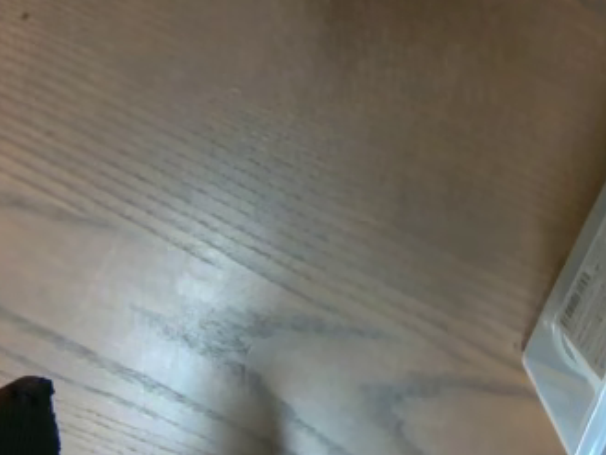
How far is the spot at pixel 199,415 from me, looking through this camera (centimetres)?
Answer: 31.8 cm
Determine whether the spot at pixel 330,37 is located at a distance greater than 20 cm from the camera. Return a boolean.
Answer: true
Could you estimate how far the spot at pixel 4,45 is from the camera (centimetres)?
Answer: 27.3 cm
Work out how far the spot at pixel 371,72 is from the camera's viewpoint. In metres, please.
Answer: 0.271 m
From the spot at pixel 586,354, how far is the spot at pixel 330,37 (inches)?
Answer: 6.8 in
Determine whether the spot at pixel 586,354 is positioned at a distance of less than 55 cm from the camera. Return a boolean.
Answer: true
